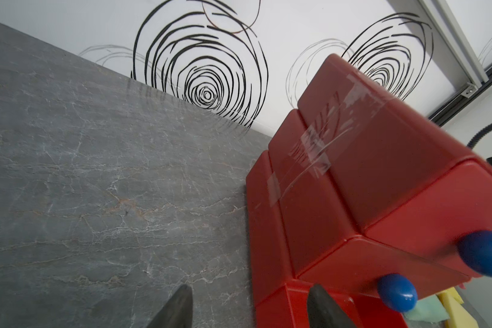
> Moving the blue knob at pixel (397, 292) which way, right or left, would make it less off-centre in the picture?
left
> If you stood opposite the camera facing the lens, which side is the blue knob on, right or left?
left
